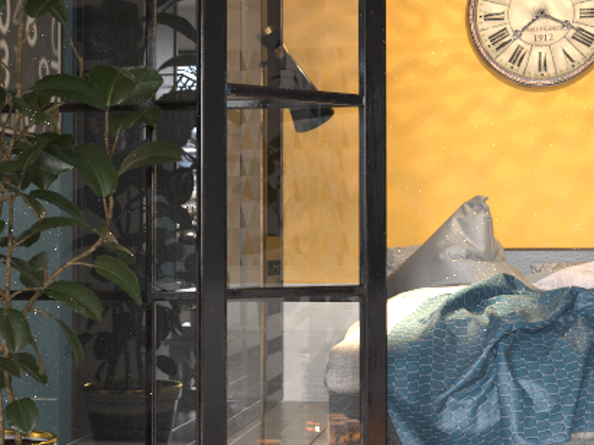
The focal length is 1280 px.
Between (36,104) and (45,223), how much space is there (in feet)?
1.69

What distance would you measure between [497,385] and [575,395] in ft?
0.81

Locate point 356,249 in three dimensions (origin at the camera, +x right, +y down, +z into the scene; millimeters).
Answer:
(173, 78, 3716)

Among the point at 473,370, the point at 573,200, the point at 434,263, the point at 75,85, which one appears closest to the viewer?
the point at 75,85

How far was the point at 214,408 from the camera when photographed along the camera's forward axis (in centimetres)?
341

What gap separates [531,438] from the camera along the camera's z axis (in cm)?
401

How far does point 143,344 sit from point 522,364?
1.22 m

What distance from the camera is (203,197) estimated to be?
3396 mm

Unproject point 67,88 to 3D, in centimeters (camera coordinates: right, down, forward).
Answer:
(-62, -36, 344)

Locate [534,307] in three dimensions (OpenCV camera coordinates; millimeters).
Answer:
(813, 290, 4377)

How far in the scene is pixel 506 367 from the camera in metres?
4.09

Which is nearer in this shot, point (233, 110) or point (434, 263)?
point (233, 110)

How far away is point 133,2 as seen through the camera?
392 centimetres

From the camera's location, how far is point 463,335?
14.1 feet

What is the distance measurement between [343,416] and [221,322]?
0.51 meters

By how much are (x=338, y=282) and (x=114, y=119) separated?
79 cm

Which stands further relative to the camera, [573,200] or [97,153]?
[573,200]

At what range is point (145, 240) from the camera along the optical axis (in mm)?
3900

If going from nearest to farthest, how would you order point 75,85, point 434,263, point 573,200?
1. point 75,85
2. point 434,263
3. point 573,200

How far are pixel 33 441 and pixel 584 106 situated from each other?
3748 millimetres

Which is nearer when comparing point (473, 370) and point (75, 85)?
point (75, 85)

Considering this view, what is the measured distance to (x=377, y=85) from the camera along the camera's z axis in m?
3.76

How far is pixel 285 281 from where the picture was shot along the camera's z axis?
356 cm
